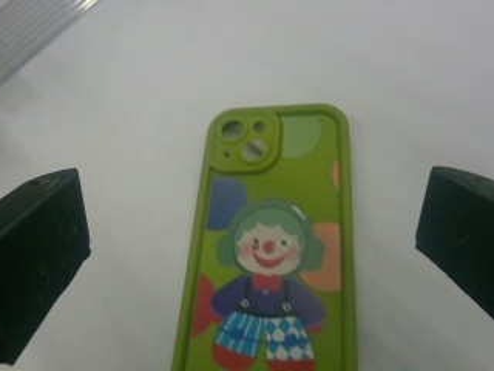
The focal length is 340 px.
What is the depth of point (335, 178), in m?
0.16
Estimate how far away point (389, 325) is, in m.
0.14
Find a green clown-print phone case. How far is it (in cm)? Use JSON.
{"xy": [267, 320], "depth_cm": 14.2}
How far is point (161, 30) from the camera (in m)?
0.25
